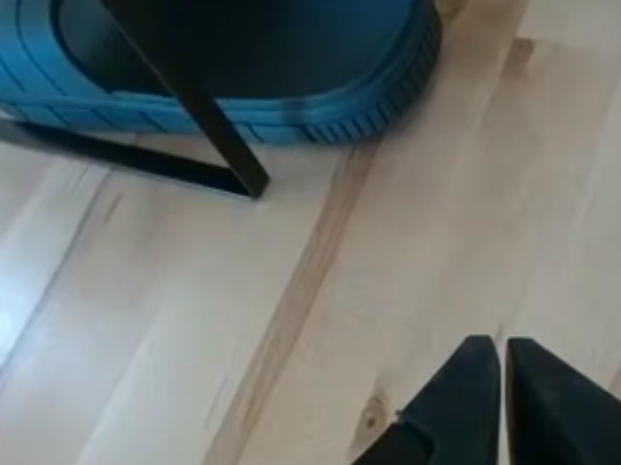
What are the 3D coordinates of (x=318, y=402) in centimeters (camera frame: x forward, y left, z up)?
(22.4, -0.3, -5.6)

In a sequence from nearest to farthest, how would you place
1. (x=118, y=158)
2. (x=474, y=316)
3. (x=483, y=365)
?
(x=483, y=365), (x=474, y=316), (x=118, y=158)

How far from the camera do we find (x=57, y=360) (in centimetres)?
27.2

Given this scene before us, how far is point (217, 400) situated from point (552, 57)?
177mm

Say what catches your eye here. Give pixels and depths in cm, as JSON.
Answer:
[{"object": "black slide", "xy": [222, 32], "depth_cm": 28.9}]

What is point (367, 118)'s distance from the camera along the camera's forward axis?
255 millimetres

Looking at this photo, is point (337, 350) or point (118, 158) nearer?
point (337, 350)

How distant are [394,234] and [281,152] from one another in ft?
0.209

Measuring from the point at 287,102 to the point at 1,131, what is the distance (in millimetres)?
170

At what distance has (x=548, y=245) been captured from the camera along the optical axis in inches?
8.63

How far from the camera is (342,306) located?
23.8 cm

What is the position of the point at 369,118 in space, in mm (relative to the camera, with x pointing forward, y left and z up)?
(255, -23, 42)

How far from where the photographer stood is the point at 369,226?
0.250 meters

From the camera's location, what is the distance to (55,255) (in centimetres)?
30.1

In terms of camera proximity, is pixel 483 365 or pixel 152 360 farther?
pixel 152 360

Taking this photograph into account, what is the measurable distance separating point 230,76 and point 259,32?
23 millimetres

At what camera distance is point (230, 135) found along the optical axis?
0.800 ft

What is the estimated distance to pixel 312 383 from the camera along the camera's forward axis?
228 millimetres
